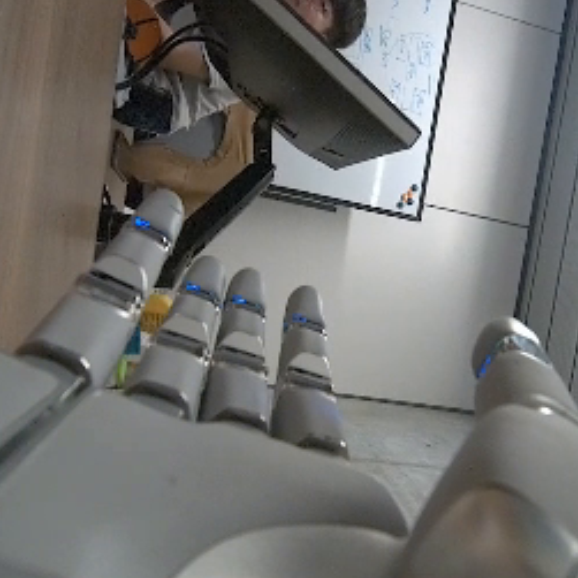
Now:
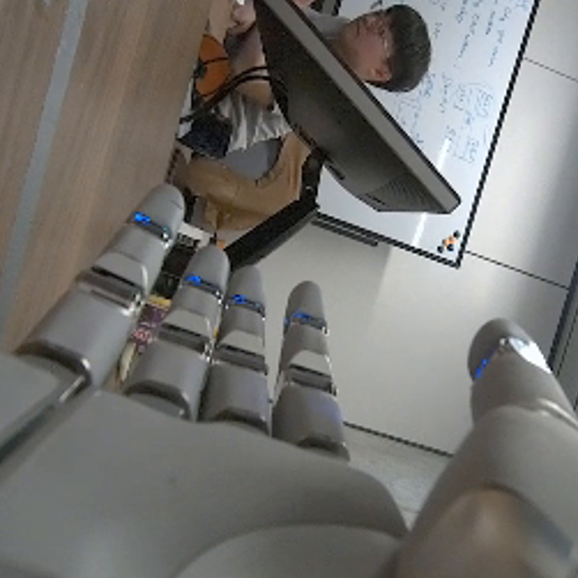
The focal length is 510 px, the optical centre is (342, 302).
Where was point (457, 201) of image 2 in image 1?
[415, 136]
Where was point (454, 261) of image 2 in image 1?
[415, 215]
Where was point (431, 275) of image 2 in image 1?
[394, 232]
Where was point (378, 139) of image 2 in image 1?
[330, 80]
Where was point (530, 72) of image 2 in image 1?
[466, 15]
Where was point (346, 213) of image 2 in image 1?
[302, 178]
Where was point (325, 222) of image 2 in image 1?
[281, 193]
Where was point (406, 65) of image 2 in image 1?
[343, 25]
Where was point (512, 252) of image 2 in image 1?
[470, 198]
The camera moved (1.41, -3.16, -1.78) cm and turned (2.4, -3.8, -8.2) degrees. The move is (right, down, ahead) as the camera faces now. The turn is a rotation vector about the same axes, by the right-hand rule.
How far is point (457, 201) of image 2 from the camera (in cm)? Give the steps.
Match in image 1: (415, 136)
Lens distortion: small, but non-square pixels can throw off triangulation
Depth ≈ 68.2 cm
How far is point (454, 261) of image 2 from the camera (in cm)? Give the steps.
Match in image 1: (415, 215)
Lens distortion: small, but non-square pixels can throw off triangulation
Depth ≈ 211.9 cm
